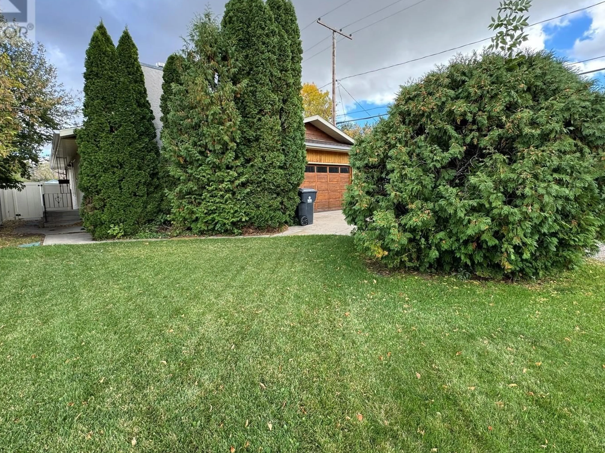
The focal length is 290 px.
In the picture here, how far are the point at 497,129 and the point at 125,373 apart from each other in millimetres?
4599

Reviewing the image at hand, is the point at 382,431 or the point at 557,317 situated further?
the point at 557,317

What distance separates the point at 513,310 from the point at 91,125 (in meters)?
9.41

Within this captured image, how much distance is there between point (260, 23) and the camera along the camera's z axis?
745 cm

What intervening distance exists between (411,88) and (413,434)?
4.08m

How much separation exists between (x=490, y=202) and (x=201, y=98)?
22.6 ft

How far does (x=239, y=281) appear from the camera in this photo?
14.2ft

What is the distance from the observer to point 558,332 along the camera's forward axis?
273cm

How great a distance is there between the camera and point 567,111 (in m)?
3.32

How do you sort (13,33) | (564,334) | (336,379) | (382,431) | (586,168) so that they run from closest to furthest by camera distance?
1. (382,431)
2. (336,379)
3. (564,334)
4. (586,168)
5. (13,33)

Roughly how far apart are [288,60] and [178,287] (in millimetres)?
6931

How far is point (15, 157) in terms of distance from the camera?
372 inches

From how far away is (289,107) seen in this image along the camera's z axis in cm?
822

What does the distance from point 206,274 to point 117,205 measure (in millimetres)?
4781

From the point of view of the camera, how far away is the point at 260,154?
8.01 meters

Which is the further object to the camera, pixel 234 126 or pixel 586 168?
pixel 234 126

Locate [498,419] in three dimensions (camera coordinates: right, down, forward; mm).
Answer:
(1212, 1187, 1780)

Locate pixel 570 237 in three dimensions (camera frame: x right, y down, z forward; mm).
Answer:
(3329, 131, 3452)

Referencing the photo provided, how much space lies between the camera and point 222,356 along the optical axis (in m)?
2.51

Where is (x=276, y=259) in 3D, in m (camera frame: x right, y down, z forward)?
(-0.48, 0.61, 5.43)

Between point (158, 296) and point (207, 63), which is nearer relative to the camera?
point (158, 296)

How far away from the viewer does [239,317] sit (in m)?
3.21

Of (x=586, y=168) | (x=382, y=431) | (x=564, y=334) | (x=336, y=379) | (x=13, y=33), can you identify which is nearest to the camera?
(x=382, y=431)
